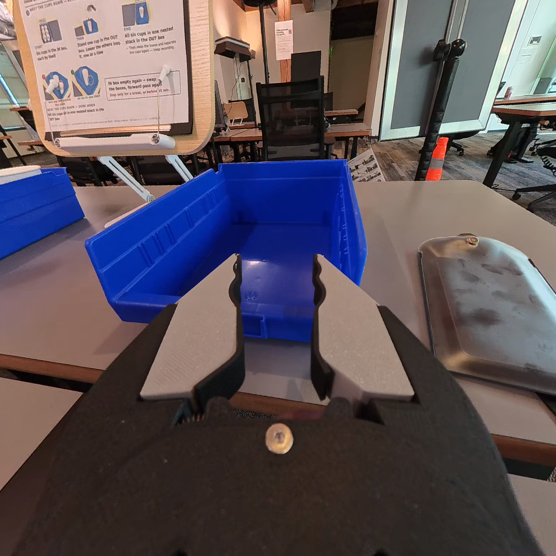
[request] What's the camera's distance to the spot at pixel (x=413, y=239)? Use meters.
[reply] The distance between the lens and the spot at pixel (x=413, y=239) is 0.35 m.
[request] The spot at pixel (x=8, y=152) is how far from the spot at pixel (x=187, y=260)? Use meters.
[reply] The distance separating the spot at pixel (x=187, y=260) and the spot at pixel (x=8, y=152) is roughly 7.26 m.
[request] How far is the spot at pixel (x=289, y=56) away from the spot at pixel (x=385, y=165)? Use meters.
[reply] From the spot at pixel (x=289, y=56) to the spot at pixel (x=385, y=165) it is 2.37 m.
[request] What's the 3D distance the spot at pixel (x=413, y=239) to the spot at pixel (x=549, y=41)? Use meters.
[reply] The estimated distance from the spot at pixel (x=549, y=41) to the spot at pixel (x=413, y=239) is 7.69 m.
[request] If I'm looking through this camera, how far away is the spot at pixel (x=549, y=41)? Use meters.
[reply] From where the picture was taken, the spot at pixel (x=549, y=41) is about 4.37 m away.
